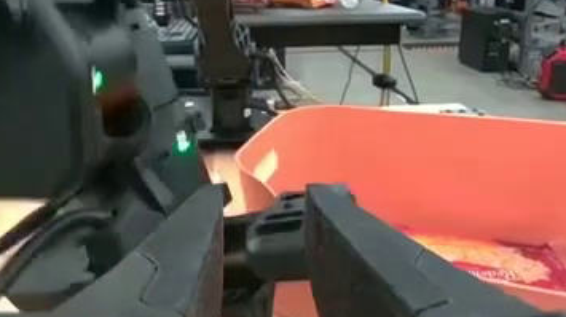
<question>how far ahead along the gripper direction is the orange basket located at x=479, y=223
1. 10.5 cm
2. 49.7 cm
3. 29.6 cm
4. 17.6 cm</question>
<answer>3</answer>
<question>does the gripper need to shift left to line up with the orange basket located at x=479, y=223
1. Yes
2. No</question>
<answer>2</answer>
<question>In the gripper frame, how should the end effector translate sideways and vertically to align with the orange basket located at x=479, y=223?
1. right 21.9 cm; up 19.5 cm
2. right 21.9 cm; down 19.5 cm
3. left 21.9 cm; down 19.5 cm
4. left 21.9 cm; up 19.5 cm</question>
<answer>2</answer>
